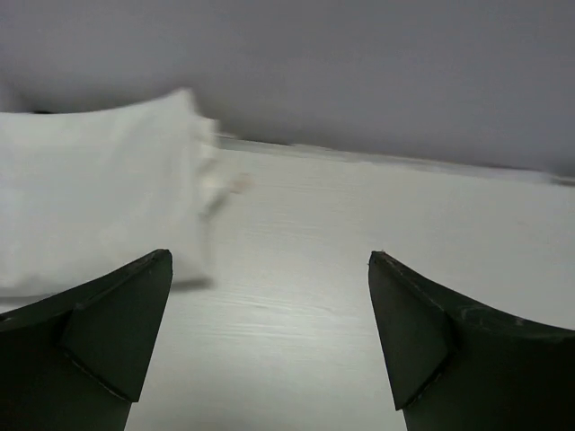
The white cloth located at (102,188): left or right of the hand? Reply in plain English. In this image, the white cloth located at (102,188) sits on the gripper's left.
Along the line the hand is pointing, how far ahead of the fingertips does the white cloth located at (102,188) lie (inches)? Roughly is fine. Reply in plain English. The approach-axis offset between the TCP and the white cloth located at (102,188) is 8 in.
